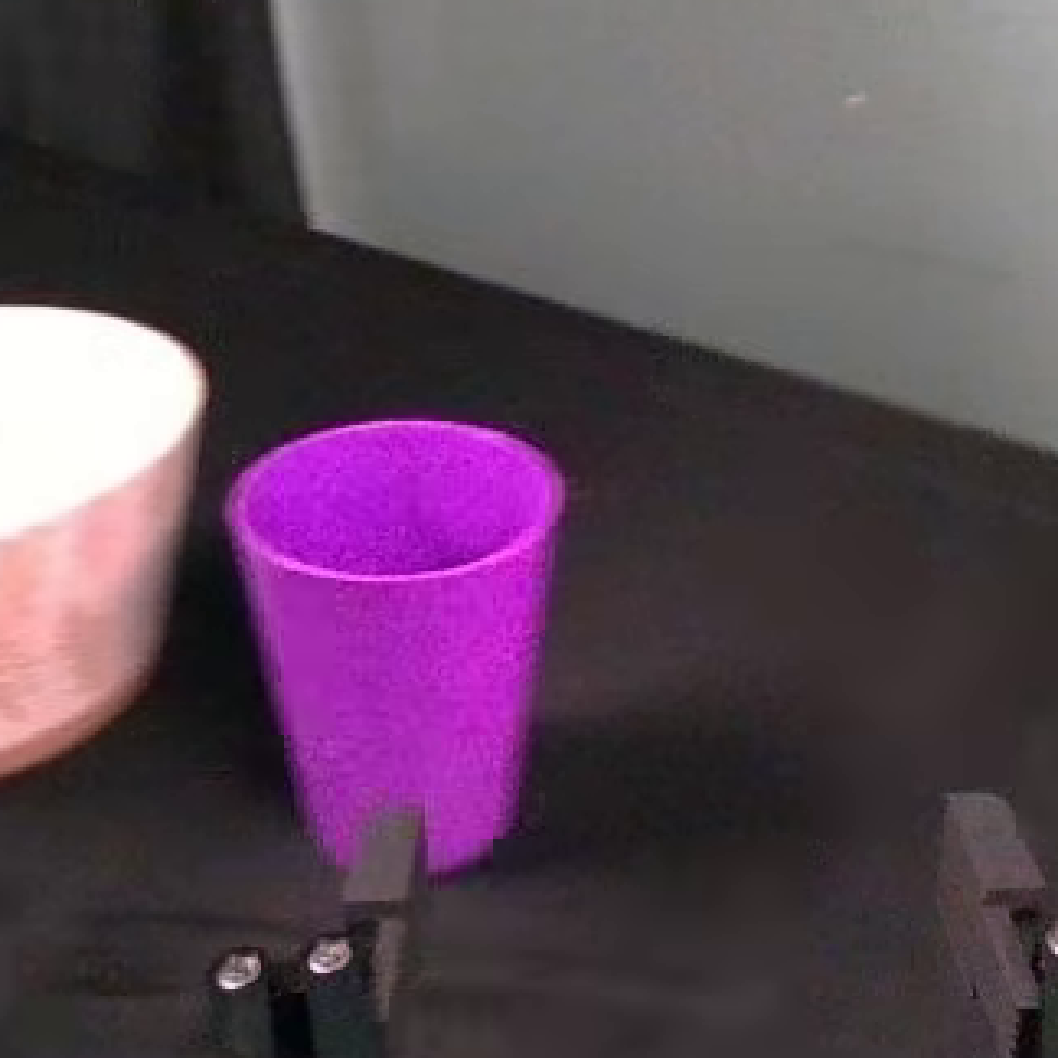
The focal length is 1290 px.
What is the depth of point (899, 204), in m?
0.787
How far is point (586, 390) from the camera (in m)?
0.495
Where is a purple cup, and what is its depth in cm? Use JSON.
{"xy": [390, 540], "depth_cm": 29.6}
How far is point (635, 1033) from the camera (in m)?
0.261
